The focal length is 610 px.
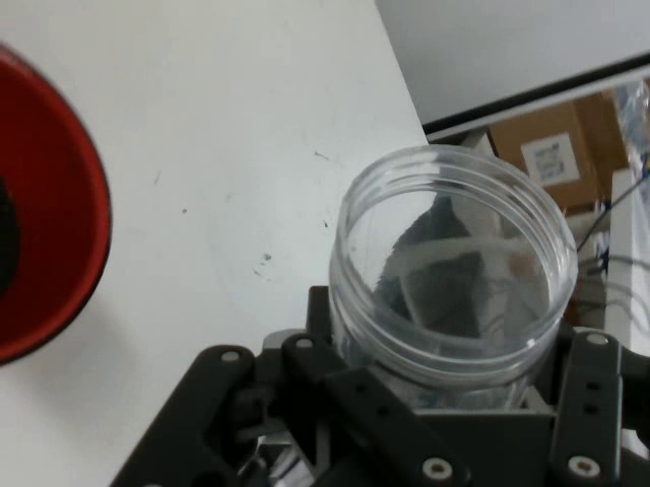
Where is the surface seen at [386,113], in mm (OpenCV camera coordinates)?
(72, -154, 729)

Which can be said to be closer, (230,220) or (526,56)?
(230,220)

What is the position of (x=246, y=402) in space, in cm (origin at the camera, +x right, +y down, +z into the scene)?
(-1.7, 3.5, 13.5)

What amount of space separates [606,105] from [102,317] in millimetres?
1087

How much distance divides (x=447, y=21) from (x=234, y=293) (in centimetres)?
80.0

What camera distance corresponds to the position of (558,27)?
1015 millimetres

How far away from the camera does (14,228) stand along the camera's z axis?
0.32 metres

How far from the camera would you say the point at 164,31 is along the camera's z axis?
1.497ft

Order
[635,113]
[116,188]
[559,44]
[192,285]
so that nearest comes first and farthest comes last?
[116,188], [192,285], [559,44], [635,113]

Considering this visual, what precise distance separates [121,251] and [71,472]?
131mm

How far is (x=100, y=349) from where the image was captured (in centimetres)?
36.6

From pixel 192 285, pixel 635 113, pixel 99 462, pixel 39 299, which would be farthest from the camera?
pixel 635 113

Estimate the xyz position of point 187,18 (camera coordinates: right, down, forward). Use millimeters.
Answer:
(-107, -174, 479)

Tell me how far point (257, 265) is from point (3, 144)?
220 mm

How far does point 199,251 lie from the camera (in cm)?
44.4

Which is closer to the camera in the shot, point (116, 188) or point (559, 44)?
point (116, 188)

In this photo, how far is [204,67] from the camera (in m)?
0.48

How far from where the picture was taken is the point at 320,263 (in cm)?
56.5

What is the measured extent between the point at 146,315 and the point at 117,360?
0.117 ft

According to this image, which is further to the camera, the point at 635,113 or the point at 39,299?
the point at 635,113

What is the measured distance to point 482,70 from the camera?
1100 mm

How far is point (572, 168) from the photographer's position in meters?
1.26

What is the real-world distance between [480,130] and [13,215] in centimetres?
111.5
